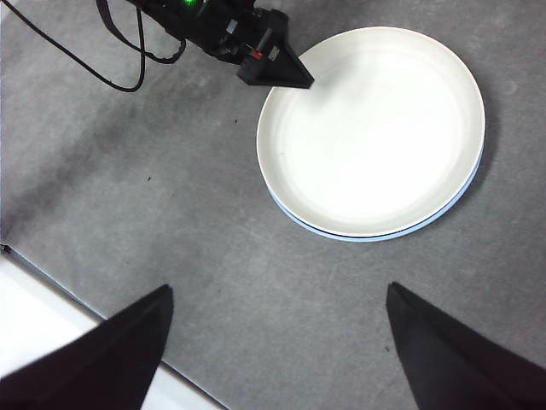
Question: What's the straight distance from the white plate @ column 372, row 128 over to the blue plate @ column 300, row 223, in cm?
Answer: 11.9 cm

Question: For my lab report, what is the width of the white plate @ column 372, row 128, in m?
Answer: 0.209 m

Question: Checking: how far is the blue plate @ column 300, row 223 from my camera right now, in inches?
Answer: 14.0 in

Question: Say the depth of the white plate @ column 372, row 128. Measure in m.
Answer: 0.379 m

